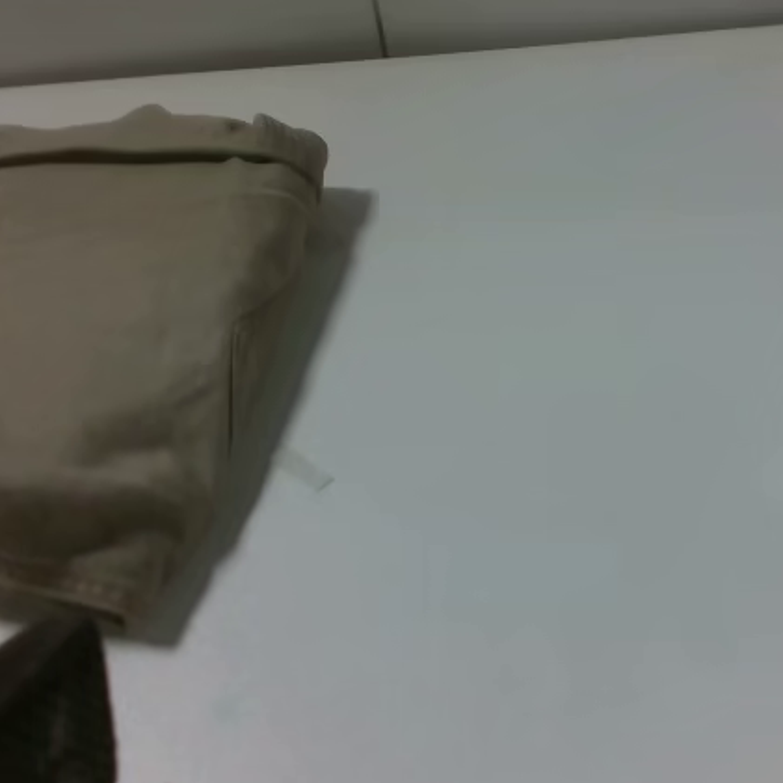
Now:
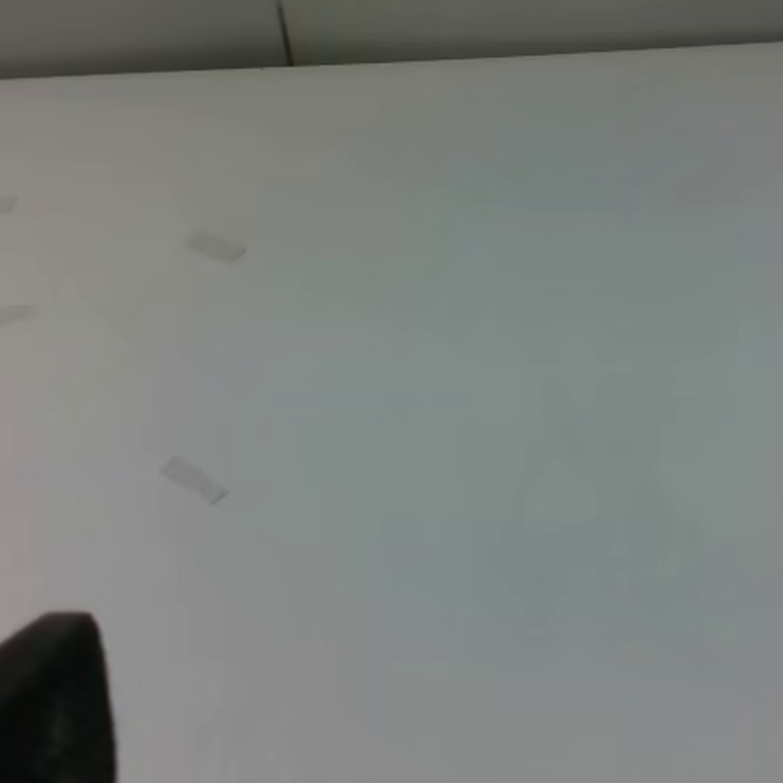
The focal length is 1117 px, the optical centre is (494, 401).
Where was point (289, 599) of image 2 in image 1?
[396, 588]
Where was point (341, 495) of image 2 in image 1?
[445, 485]
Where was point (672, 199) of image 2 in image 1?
[774, 182]
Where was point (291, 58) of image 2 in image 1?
[385, 50]
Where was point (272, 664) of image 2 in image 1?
[382, 652]
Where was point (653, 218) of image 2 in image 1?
[755, 201]
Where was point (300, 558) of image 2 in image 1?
[406, 548]
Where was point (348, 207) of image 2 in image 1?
[445, 198]
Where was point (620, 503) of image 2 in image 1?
[727, 492]
